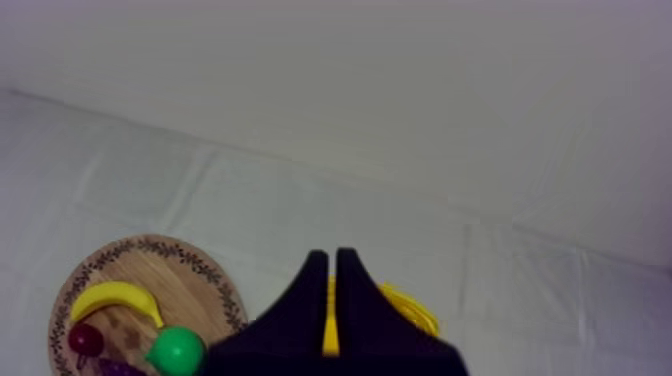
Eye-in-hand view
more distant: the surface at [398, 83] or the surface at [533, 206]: The surface at [533, 206].
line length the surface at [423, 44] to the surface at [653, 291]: 26.7 in.
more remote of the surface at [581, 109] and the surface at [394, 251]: The surface at [394, 251].
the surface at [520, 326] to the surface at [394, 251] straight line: 9.3 in.
